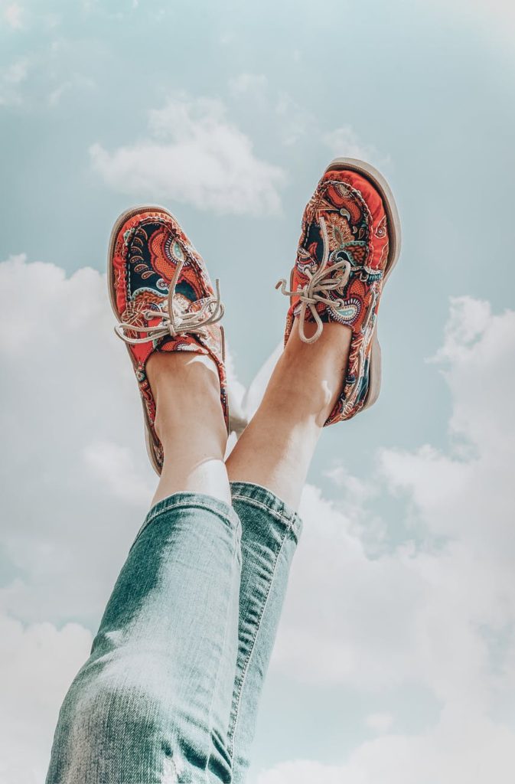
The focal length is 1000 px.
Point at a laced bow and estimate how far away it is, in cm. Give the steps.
Position in the image: (319, 289)
Edges: (301, 340), (324, 221)
Apparent span = sqrt((324 - 301)**2 + (340 - 221)**2) = 121 px
Actual span ~ 10.6 cm
Distance from the camera = focal length * actual span / apparent span = 1000 * 10.6 / 121 = 87.6 cm
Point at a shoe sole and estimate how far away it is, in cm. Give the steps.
Position in the image: (112, 300)
Edges: (128, 210), (159, 475)
Apparent span = sqrt((159 - 128)**2 + (475 - 210)**2) = 267 px
Actual span ~ 25.0 cm
Distance from the camera = focal length * actual span / apparent span = 1000 * 25.0 / 267 = 93.6 cm
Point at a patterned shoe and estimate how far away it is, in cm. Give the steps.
Position in the image: (161, 300)
Edges: (148, 208), (159, 472)
Apparent span = sqrt((159 - 148)**2 + (472 - 208)**2) = 264 px
Actual span ~ 24.5 cm
Distance from the camera = focal length * actual span / apparent span = 1000 * 24.5 / 264 = 92.8 cm
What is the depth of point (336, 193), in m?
0.88
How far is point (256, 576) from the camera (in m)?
0.65
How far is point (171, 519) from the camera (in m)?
0.61
